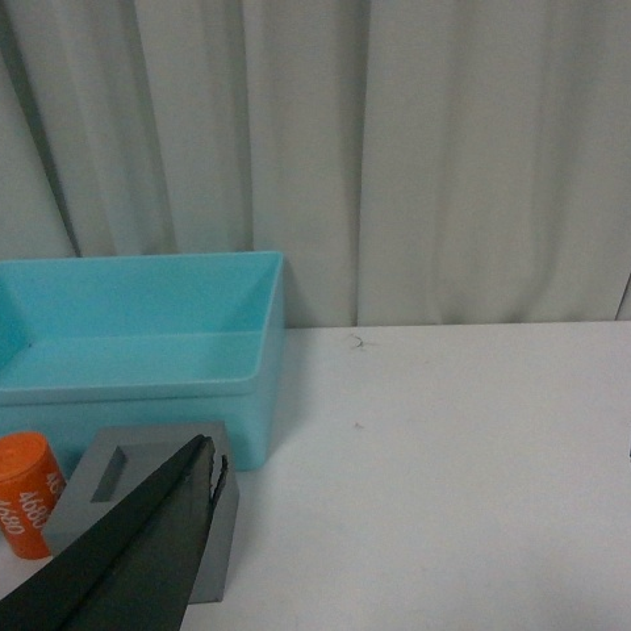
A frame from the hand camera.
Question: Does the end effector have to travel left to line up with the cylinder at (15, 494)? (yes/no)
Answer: yes

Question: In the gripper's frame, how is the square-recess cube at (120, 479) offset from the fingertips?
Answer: In gripper coordinates, the offset from the fingertips to the square-recess cube at (120, 479) is 170 mm to the left, 194 mm down and 171 mm forward.

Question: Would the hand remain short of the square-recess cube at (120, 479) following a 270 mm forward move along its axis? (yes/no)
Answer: no

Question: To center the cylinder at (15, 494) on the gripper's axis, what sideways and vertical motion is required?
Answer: To line the gripper up with the cylinder at (15, 494) in its own frame, it should move 233 mm to the left and 195 mm down.

